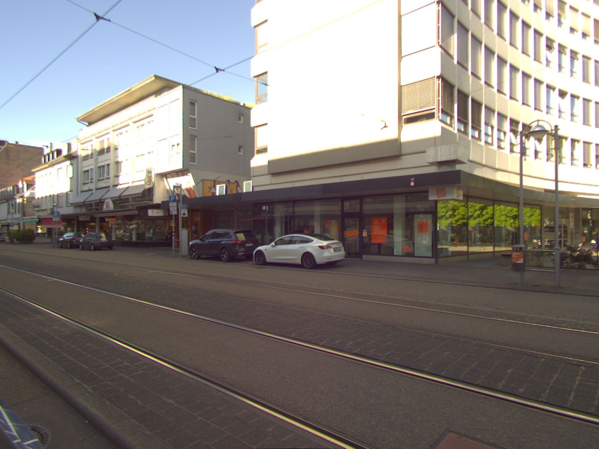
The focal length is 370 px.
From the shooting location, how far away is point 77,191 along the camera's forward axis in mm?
44239

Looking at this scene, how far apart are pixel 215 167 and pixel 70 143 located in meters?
30.2

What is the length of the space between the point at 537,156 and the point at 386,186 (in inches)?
608

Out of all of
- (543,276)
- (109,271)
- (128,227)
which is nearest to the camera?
(543,276)

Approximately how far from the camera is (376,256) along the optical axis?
716 inches

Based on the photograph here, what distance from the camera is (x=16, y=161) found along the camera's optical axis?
78718 millimetres

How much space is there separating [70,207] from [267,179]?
114ft

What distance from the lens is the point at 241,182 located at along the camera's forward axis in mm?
33842

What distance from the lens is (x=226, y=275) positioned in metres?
11.6

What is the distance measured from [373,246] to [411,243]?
13.8ft

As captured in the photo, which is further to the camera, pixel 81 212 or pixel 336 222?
pixel 81 212

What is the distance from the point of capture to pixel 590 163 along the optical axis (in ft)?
95.1

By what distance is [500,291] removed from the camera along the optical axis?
30.3ft

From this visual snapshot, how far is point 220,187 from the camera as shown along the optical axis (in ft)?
101

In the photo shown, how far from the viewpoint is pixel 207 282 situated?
32.5 feet

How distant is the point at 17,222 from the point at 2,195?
61.8 ft

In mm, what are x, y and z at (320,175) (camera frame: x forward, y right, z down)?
(20422, 1173, -2587)

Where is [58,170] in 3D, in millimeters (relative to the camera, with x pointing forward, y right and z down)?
(49433, -32045, -7000)

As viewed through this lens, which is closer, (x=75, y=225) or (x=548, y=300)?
(x=548, y=300)

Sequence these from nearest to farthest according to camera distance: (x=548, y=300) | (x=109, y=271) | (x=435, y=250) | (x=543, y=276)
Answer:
1. (x=548, y=300)
2. (x=543, y=276)
3. (x=109, y=271)
4. (x=435, y=250)

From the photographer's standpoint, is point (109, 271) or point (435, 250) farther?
point (435, 250)

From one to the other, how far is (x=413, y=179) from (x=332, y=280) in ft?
19.7

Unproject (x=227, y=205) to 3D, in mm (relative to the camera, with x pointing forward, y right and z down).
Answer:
(26454, -5111, -1294)
